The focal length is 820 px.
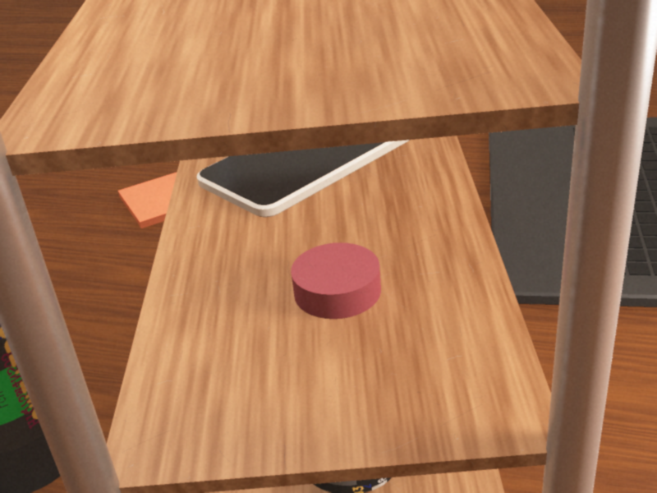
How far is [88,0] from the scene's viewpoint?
37.2 centimetres

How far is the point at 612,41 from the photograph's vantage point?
0.724ft

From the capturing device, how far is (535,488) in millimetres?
499

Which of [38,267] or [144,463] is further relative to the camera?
[144,463]

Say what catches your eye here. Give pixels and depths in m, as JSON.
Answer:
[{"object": "cap", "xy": [336, 280], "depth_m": 0.403}]

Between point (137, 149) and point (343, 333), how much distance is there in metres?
0.178

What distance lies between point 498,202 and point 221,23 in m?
0.473

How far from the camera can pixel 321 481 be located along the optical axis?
0.327 m

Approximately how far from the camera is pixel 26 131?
257 millimetres

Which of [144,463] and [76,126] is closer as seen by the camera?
[76,126]

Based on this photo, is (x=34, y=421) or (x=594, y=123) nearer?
(x=594, y=123)

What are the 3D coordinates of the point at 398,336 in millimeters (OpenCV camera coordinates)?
(33, 43, 388)

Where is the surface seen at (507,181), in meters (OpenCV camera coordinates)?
(0.173, -0.063, 0.785)

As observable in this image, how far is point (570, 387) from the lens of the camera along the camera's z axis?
29.2 centimetres

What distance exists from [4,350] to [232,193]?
162 mm

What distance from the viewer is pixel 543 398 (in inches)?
13.66

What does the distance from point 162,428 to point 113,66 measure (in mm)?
154

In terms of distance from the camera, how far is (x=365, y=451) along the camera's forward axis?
1.085 feet
